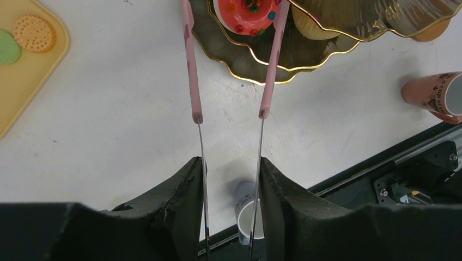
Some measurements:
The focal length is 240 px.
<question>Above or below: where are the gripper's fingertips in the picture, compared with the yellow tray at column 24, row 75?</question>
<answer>below</answer>
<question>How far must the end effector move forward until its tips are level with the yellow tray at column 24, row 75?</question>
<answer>19.1 centimeters</answer>
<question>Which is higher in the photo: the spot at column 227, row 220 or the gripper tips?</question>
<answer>the gripper tips</answer>
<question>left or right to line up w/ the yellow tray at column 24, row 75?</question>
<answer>left</answer>
